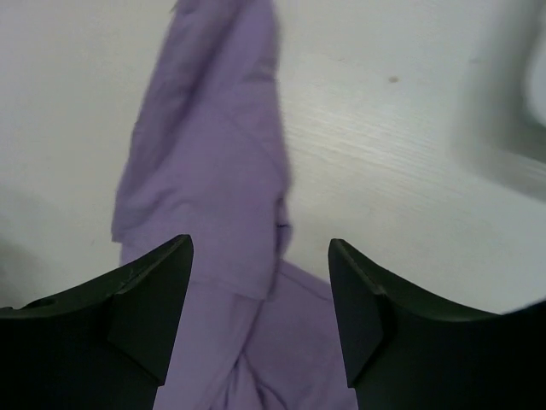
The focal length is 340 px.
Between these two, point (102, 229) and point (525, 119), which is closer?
point (525, 119)

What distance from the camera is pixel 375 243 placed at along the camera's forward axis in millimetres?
331

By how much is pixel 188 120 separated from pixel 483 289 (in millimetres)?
346

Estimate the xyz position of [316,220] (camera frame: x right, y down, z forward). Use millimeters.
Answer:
(44, 11, 342)

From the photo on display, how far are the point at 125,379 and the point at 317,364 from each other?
11.44 inches

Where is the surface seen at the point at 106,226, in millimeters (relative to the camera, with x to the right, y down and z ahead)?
(-196, 19, 390)

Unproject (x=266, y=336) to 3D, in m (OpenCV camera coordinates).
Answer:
(-0.007, 0.133, 0.351)

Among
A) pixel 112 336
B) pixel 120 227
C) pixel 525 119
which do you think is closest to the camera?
pixel 112 336

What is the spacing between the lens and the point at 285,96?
351 mm

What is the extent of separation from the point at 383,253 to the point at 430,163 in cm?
9.8

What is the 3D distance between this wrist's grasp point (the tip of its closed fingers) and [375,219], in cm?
21.1

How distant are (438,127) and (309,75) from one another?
139 mm

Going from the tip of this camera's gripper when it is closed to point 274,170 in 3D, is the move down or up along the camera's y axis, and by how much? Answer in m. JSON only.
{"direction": "up", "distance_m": 0.058}

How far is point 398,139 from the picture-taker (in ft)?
1.076

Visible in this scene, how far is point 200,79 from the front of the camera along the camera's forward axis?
368 mm

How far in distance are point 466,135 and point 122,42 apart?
39.1 centimetres

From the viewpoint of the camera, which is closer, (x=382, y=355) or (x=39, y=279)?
(x=382, y=355)

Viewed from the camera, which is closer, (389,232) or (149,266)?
(149,266)

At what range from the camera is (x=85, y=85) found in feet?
1.311

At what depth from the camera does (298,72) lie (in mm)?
348

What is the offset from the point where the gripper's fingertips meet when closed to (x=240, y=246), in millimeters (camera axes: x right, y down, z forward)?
(-29, 22, 208)

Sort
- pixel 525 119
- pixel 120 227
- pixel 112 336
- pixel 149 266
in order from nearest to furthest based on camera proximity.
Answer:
pixel 112 336 → pixel 149 266 → pixel 525 119 → pixel 120 227

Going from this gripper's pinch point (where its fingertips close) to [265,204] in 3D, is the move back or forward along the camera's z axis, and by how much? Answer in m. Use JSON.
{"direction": "forward", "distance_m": 0.203}

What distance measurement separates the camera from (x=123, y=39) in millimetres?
390

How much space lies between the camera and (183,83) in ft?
1.215

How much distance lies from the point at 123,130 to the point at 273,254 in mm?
227

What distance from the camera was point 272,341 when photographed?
0.349 meters
